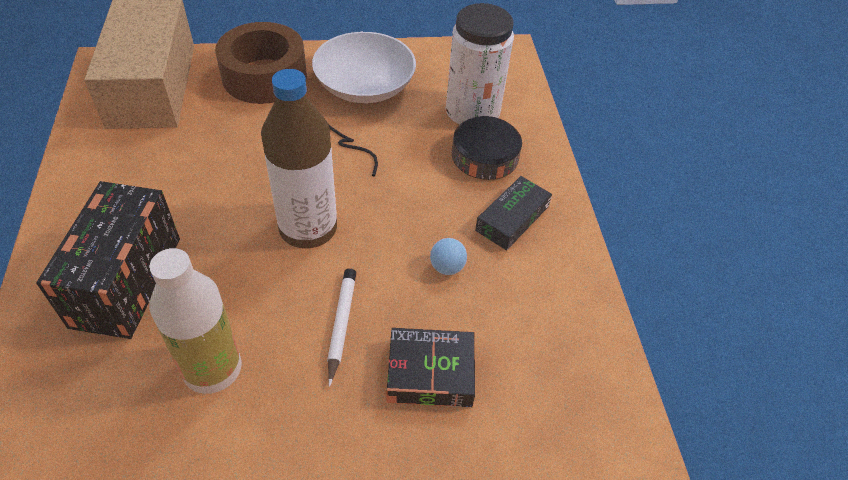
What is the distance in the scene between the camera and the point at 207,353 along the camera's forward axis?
59.2 centimetres

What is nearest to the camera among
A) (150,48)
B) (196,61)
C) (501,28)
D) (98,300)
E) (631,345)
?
(98,300)

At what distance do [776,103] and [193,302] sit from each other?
2437 millimetres

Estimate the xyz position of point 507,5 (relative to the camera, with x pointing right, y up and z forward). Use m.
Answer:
(0.336, 0.944, 2.742)

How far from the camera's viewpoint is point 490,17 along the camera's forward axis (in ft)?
2.63

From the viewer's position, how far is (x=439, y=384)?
63.2 cm

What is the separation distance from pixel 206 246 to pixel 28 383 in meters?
0.21

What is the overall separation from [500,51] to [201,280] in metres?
0.44

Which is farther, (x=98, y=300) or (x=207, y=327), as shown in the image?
(x=98, y=300)

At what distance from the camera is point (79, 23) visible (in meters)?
2.53

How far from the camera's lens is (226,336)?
0.60 metres

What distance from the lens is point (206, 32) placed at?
2.53 meters

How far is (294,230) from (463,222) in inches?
7.66

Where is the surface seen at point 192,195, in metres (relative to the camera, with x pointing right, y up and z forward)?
(-0.271, 0.052, 0.798)

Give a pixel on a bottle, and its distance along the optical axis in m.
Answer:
(193, 323), 0.554 m

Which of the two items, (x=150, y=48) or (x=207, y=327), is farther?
(x=150, y=48)

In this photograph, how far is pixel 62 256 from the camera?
2.084ft

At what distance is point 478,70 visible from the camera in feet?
2.67
